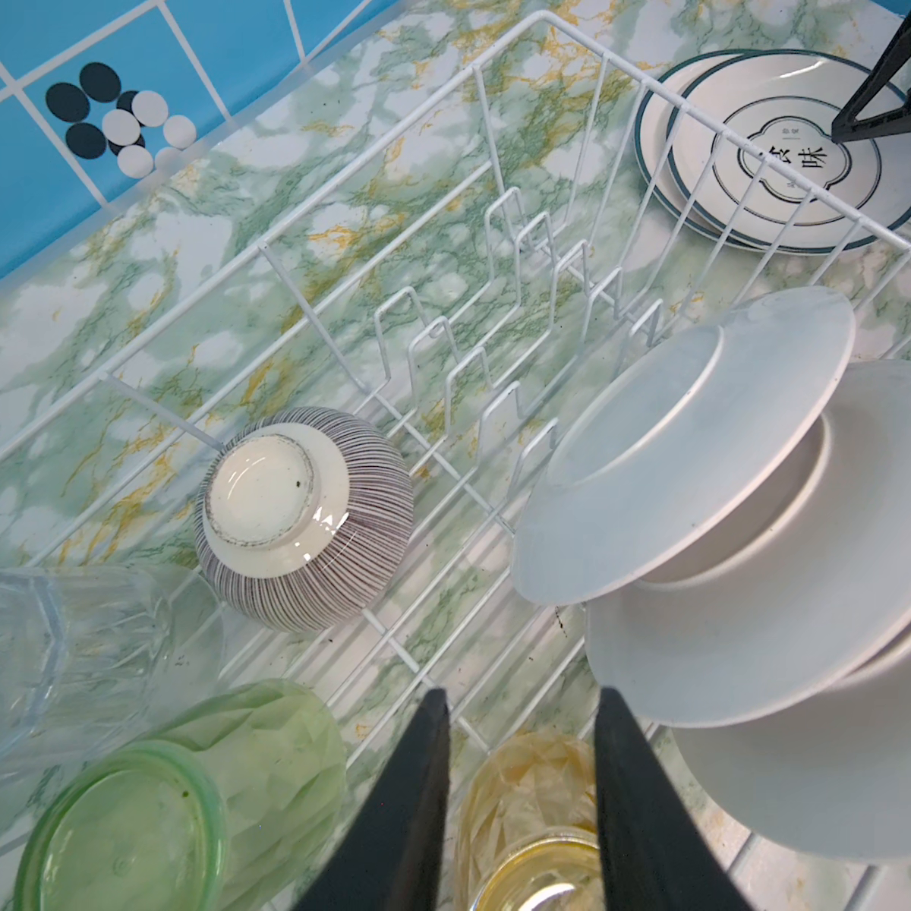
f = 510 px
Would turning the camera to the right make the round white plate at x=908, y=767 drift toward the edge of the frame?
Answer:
no
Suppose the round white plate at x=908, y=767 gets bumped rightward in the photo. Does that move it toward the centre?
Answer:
no
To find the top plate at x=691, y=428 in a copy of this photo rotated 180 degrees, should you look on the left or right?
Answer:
left
